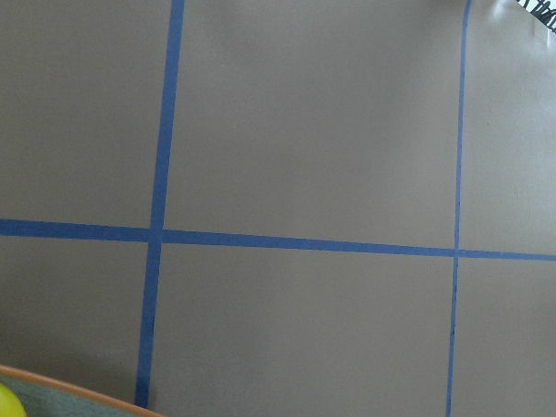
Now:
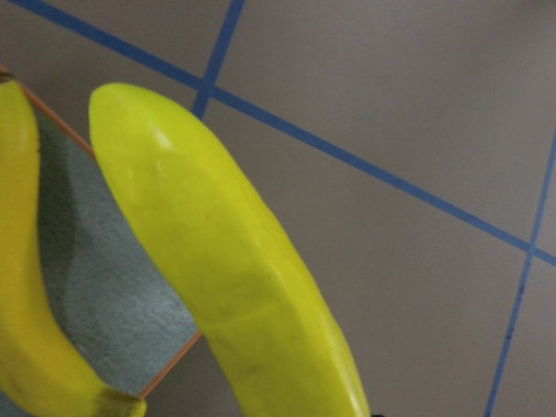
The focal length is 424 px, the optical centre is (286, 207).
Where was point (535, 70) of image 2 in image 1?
[432, 96]
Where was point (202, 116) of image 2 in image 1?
[159, 264]
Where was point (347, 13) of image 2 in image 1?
[269, 105]
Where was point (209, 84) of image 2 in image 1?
[158, 231]
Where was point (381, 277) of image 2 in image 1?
[350, 334]
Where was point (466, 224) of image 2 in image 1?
[405, 255]
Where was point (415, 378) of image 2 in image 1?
[393, 402]
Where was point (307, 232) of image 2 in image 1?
[282, 327]
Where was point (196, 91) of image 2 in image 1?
[146, 243]
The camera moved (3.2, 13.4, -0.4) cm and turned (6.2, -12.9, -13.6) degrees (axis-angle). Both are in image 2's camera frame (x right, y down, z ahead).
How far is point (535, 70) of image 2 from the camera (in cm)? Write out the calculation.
In image 1: (432, 96)
Lens distortion: small
Corrected for the turn = (432, 96) rotated by (-6.2, 12.9, 13.6) degrees = (565, 186)
Parallax in y = 186 - 70 = 116 px
Pixels from centre = 186 - 207 = -21 px
Depth = (focal length * move down - pixels from centre * move ahead) / parallax = (424 * 13.4 - (-21) * (-0.4)) / 116 = (5681.6 - 8.4) / 116 = 5673.2 / 116 = 48.9 cm
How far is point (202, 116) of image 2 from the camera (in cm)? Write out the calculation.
In image 1: (159, 264)
Lens distortion: small
Corrected for the turn = (159, 264) rotated by (-6.2, 12.9, 13.6) degrees = (241, 288)
Parallax in y = 288 - 116 = 172 px
Pixels from centre = 288 - 207 = 81 px
Depth = (focal length * move down - pixels from centre * move ahead) / parallax = (424 * 13.4 - 81 * (-0.4)) / 172 = (5681.6 - (-32.4)) / 172 = 5714 / 172 = 33.2 cm
